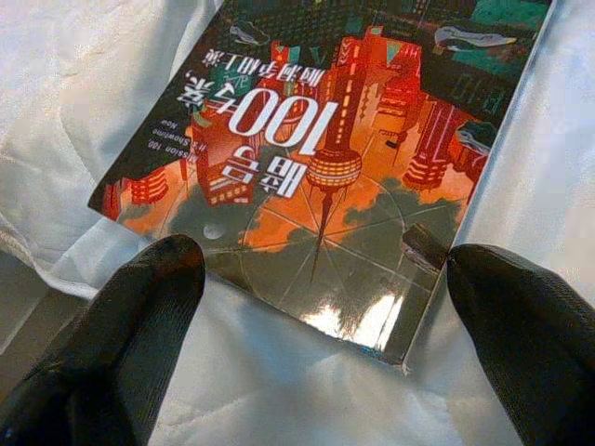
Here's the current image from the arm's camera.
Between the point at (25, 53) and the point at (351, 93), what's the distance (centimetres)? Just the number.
25.2
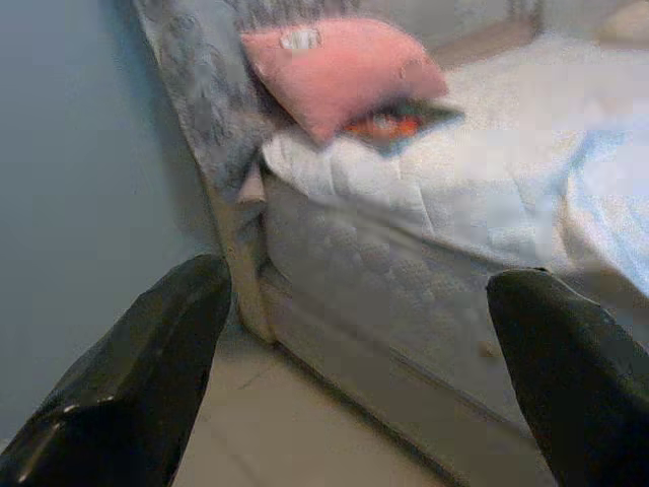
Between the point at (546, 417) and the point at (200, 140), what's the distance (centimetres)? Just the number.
77.1
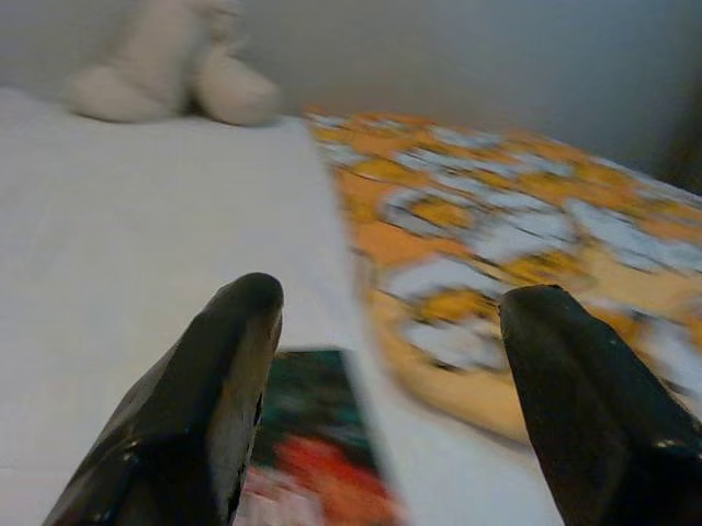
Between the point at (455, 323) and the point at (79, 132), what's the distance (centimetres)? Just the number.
85.4
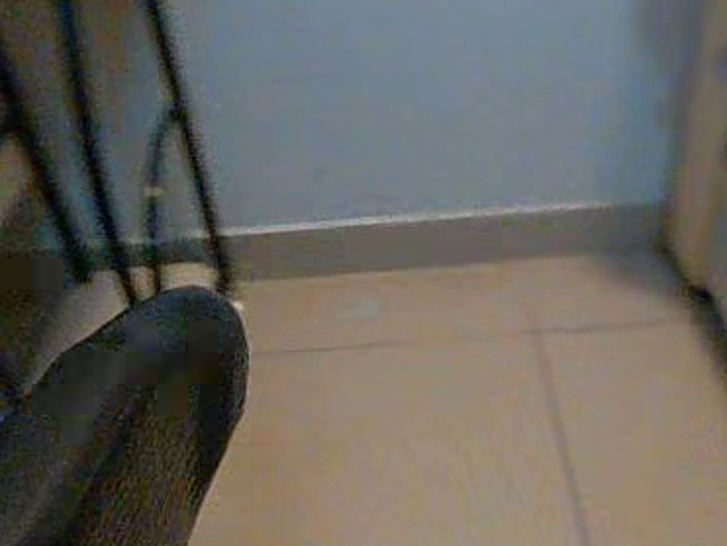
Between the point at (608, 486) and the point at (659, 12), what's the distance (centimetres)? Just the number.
61.5
